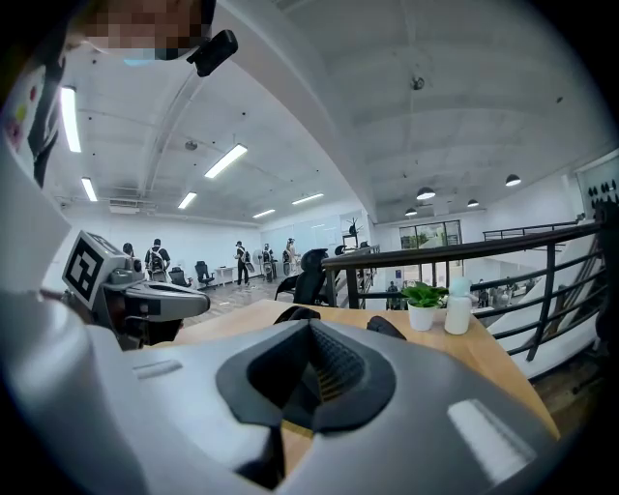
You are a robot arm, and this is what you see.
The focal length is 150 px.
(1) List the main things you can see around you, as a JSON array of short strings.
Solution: ["potted plant", "white bottle", "wooden table", "office chairs", "dark railing", "people", "ceiling lights", "gripper with a black and white square marker"]
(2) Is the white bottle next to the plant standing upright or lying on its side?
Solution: Standing upright
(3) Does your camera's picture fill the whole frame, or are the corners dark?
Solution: The corners are dark, as the wide fisheye view fades to black around the edges.
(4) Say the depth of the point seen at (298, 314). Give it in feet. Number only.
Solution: 1.1
